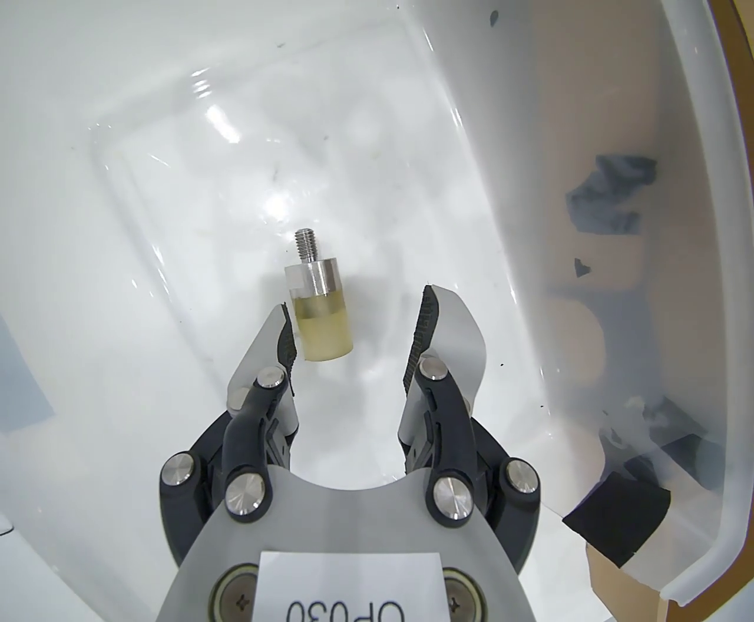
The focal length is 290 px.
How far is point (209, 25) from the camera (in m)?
0.123
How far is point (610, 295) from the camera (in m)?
0.109
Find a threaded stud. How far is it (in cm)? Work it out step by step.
Position in the image: (319, 313)
Edges: (302, 229), (330, 359)
Span in pixels = sqrt((330 - 302)^2 + (359 - 229)^2) = 133 px
True span ≈ 6.2 cm
Depth = focal length * true span / span in pixels = 290 * 6.2 / 133 = 13.5 cm
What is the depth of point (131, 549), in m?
0.170
